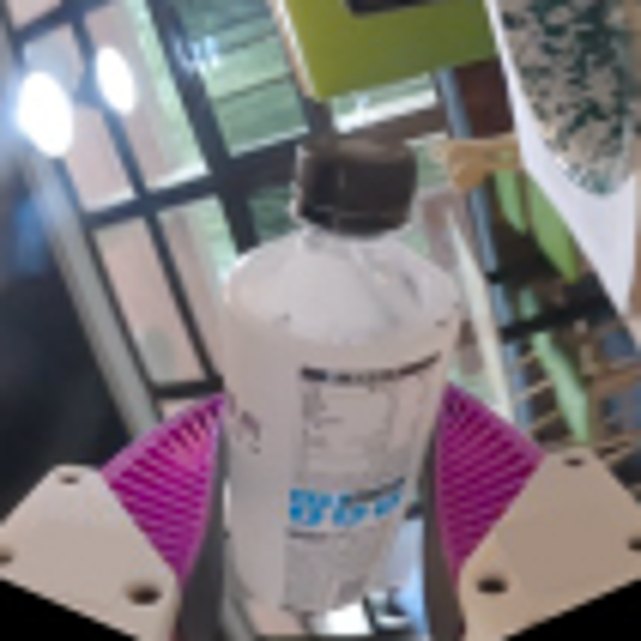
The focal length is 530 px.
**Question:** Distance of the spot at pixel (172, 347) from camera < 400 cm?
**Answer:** Yes

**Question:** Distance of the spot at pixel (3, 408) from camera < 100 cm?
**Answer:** No

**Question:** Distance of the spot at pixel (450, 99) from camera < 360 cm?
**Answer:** Yes

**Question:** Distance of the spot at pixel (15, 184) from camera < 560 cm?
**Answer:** Yes

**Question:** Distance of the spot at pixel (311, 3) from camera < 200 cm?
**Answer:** Yes

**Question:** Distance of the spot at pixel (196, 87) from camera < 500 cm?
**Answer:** Yes

